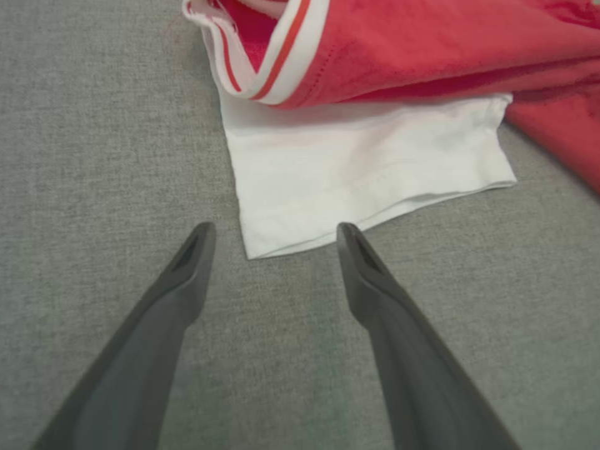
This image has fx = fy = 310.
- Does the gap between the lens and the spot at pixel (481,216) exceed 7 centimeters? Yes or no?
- Yes.
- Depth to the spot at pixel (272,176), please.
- 12.1 centimeters.
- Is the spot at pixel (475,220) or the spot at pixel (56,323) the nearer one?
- The spot at pixel (56,323).
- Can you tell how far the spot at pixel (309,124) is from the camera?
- 13.5 centimeters.
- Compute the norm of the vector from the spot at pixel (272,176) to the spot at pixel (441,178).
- 7.6 centimeters.
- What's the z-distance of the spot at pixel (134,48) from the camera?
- 12.6 centimeters.
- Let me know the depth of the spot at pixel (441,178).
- 14.2 centimeters.
